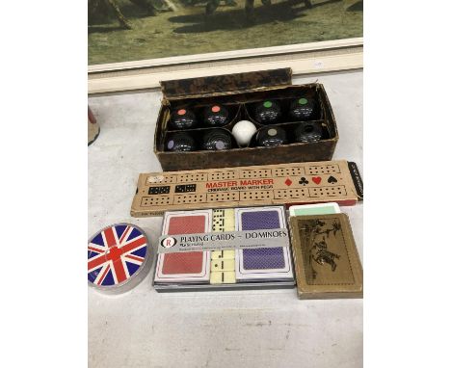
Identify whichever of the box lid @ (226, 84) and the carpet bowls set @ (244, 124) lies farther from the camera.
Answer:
The box lid is farther.
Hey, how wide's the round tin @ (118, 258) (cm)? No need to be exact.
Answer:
Around 9cm across.
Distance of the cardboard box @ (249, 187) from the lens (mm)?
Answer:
Maybe 613mm.
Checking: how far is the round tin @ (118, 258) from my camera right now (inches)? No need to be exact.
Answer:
Maybe 22in.
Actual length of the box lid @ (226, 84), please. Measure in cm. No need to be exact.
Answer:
Roughly 20cm.
